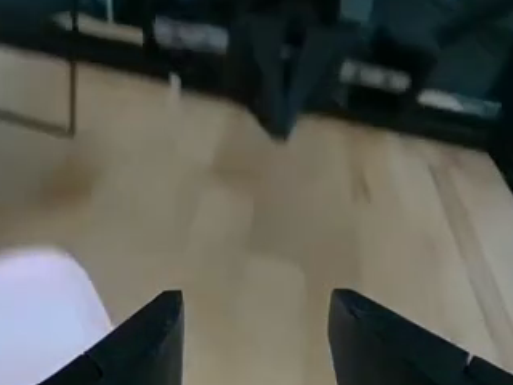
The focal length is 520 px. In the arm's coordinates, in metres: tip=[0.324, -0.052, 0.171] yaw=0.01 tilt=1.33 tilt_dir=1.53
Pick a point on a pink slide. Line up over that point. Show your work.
Pink slide: at (28, 328)
Going straight down, the gripper lands: below the image
Offset right in the image ≈ -0.078 m
Offset up in the image ≈ 0.130 m
Image right, in the arm's axes = (cos(yaw), sin(yaw)) = (cos(0.01), sin(0.01)) = (1.000, 0.010)
Image up, in the arm's axes = (-sin(yaw), cos(yaw)) = (-0.010, 1.000)
Move = offset right · image right + offset up · image up = -0.078 · (1.000, 0.010) + 0.130 · (-0.010, 1.000) = (-0.079, 0.129) m
Goal = tip + move = (0.324, -0.052) + (-0.079, 0.129) = (0.245, 0.077) m
Length of the move = √((-0.079)² + 0.129²) = 0.151 m
Lined up before moving (within 0.02 m)? 0.151 ≥ 0.02, so no
